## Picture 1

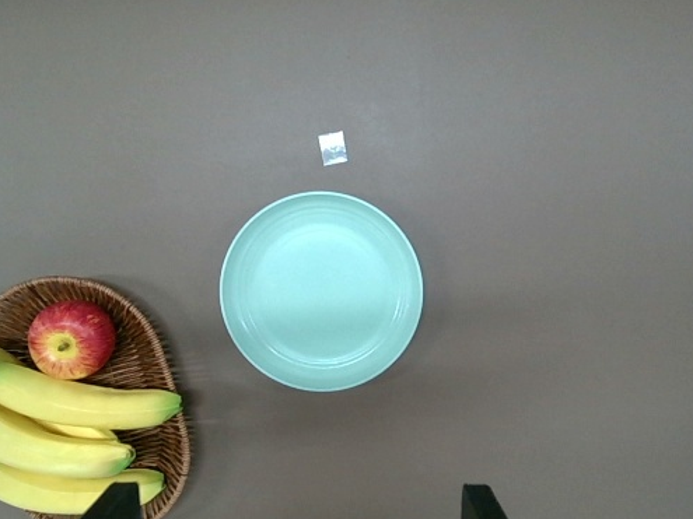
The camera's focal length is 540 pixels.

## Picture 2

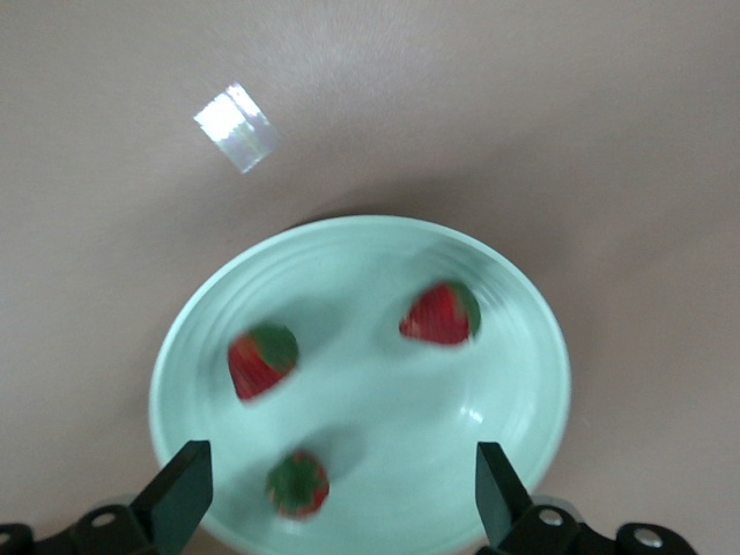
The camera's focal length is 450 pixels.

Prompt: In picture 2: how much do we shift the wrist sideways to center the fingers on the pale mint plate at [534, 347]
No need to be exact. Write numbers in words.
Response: Right: nine centimetres

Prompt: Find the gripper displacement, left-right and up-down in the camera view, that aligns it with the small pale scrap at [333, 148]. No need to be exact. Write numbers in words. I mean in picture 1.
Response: Right: one centimetre, up: seventeen centimetres

